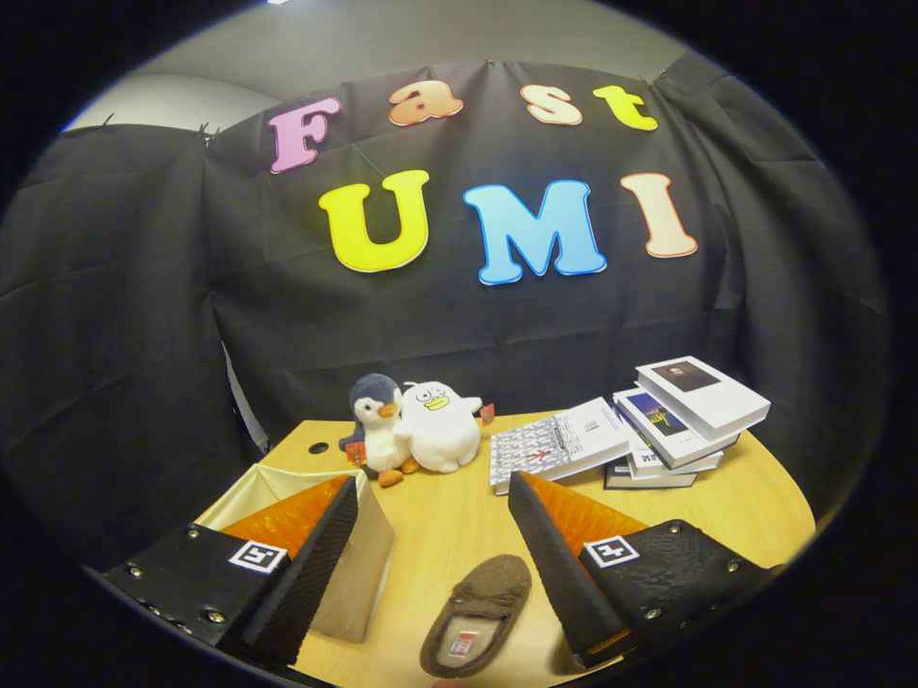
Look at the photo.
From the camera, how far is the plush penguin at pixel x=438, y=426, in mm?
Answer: Its depth is about 549 millimetres.
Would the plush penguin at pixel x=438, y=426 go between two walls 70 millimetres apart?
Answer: no
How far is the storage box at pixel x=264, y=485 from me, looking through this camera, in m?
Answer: Estimated at 0.393 metres.
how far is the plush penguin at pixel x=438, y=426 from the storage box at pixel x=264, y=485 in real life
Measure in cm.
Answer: They're about 32.1 centimetres apart.
